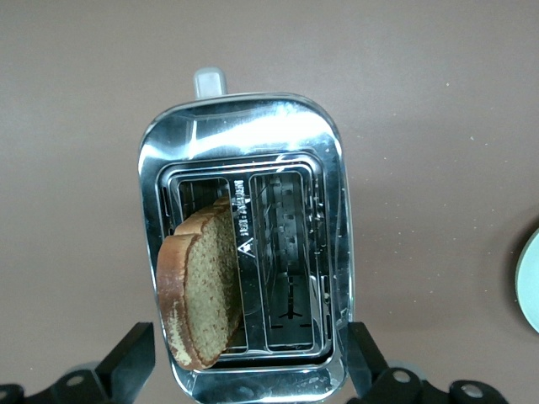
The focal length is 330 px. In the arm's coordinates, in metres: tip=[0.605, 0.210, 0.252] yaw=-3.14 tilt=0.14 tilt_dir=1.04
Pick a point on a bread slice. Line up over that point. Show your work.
Bread slice: pixel (199, 295)
Where the gripper would land: (266, 265)
Gap right in the image ≈ -0.042 m
Gap up in the image ≈ -0.008 m
Image right, in the arm's axes = (cos(yaw), sin(yaw)) = (cos(-3.14), sin(-3.14)) = (-1.000, -0.002)
Image up, in the arm's axes = (-sin(yaw), cos(yaw)) = (0.002, -1.000)
Move = gap right × image right + gap up × image up = -0.042 × (-1.000, -0.002) + (-0.008) × (0.002, -1.000) = (0.042, 0.008) m
Goal = tip + move = (0.605, 0.210) + (0.042, 0.008) = (0.647, 0.218) m
Distance to move = √(0.042² + 0.008²) = 0.043 m
Already lined up (within 0.02 m)? 0.043 ≥ 0.02, so no
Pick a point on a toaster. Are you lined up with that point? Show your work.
Toaster: pixel (266, 149)
Where the gripper would land: (266, 265)
Gap right in the image ≈ 0.003 m
Gap up in the image ≈ 0.086 m
Image right, in the arm's axes = (cos(yaw), sin(yaw)) = (cos(-3.14), sin(-3.14)) = (-1.000, -0.002)
Image up, in the arm's axes = (-sin(yaw), cos(yaw)) = (0.002, -1.000)
Move = gap right × image right + gap up × image up = 0.003 × (-1.000, -0.002) + 0.086 × (0.002, -1.000) = (-0.003, -0.086) m
Goal = tip + move = (0.605, 0.210) + (-0.003, -0.086) = (0.602, 0.124) m
Distance to move = √((-0.003)² + (-0.086)²) = 0.086 m
Lined up (within 0.02 m)? 0.086 ≥ 0.02, so no
